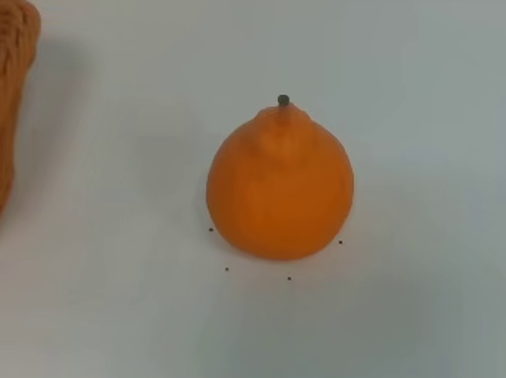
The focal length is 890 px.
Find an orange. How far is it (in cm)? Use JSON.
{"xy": [280, 186], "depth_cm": 45.5}
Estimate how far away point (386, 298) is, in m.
0.481
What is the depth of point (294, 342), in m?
0.463
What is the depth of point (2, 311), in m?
0.480
